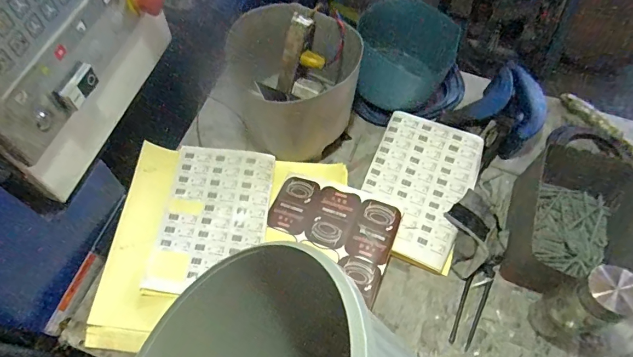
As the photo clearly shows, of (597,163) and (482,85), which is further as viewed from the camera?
(482,85)

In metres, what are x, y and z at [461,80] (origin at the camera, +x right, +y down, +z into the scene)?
(0.317, -0.213, 0.912)

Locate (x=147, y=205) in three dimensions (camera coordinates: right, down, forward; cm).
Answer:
(-30.3, 5.0, 72.1)

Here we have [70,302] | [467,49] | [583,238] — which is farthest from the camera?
[467,49]

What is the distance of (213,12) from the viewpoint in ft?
3.419

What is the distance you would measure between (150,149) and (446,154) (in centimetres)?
55.0

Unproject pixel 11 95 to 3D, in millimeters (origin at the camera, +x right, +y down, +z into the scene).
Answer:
(-317, -85, 423)

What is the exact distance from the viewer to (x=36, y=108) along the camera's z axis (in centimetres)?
45.8

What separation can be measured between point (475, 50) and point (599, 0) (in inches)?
17.43

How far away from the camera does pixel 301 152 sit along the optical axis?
0.765m

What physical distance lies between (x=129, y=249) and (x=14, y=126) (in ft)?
0.996

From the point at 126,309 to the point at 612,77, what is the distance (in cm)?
178.0

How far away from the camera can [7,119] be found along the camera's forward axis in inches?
16.77

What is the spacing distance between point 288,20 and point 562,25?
4.149 feet

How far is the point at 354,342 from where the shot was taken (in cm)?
23.6

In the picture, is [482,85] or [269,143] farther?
[482,85]

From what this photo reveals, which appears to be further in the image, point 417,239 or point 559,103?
point 559,103

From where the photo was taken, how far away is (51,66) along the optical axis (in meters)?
0.461

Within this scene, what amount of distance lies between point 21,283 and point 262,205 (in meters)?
0.375

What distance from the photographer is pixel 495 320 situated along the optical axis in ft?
2.204

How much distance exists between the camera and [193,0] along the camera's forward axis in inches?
39.53

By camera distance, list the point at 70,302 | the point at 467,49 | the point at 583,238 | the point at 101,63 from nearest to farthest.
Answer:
the point at 101,63 < the point at 70,302 < the point at 583,238 < the point at 467,49

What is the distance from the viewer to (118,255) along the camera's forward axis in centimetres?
66.8
